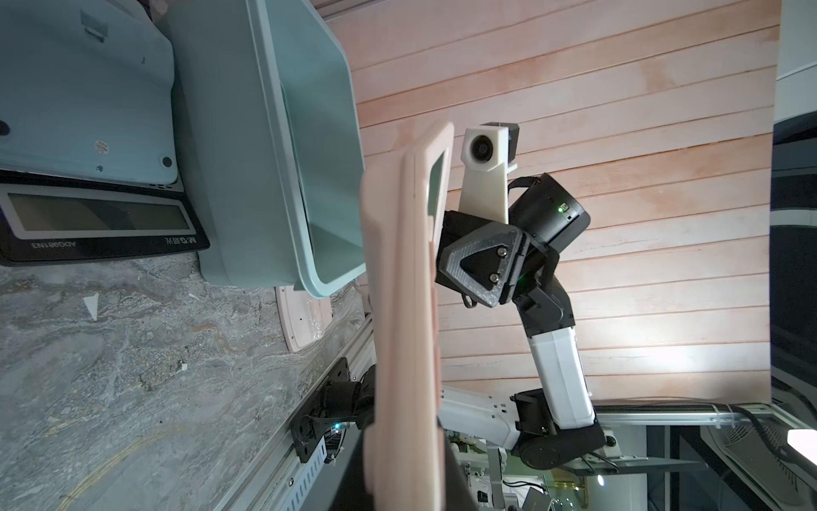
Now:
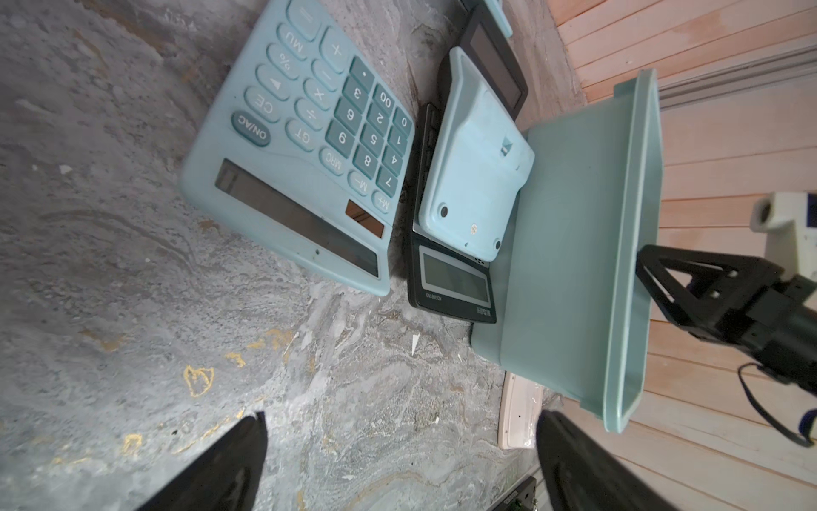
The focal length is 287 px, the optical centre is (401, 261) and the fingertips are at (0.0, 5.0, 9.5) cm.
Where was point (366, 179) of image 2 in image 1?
out of view
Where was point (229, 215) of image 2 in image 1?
out of view
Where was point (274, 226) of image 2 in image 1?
out of view
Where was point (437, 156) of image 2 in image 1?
out of view
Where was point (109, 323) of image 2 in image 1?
out of view
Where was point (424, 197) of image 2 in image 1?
out of view
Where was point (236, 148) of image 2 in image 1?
out of view
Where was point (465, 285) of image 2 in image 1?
[136, 219]
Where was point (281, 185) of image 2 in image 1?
out of view
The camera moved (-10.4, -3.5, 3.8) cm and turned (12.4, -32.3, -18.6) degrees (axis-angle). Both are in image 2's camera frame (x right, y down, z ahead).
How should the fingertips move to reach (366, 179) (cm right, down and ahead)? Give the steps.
Same point in image 1: out of view, so can't triangulate
Depth by eye ≈ 18.3 cm
Right of the camera ≈ -2.2 cm
Down from the camera ≈ -4.9 cm
Offset = (right, down, depth) - fingertips = (-2.2, -4.9, 18.3) - (0.0, 5.0, 9.5) = (-2.2, -9.9, 8.8) cm
If I closed now, would that point be between the fingertips? no
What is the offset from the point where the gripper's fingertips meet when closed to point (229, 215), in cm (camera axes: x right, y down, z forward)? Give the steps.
Same point in image 1: out of view, so can't triangulate
Depth by eye ≈ 11.6 cm
Right of the camera ≈ -6.9 cm
Down from the camera ≈ -1.7 cm
Offset = (right, down, depth) - fingertips = (-6.9, -1.7, 11.6) - (0.0, 5.0, 9.5) = (-6.9, -6.7, 2.1) cm
If I closed now, would that point be between the fingertips? no
